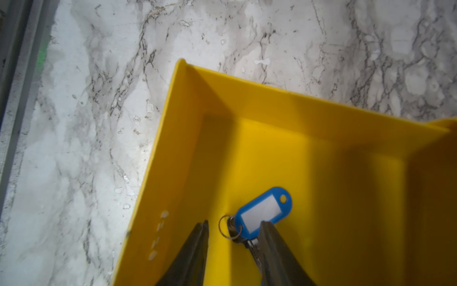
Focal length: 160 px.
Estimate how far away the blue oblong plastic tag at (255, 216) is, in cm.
12.6
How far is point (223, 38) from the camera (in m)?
0.156
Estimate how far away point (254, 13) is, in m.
0.161
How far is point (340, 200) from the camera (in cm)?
13.2
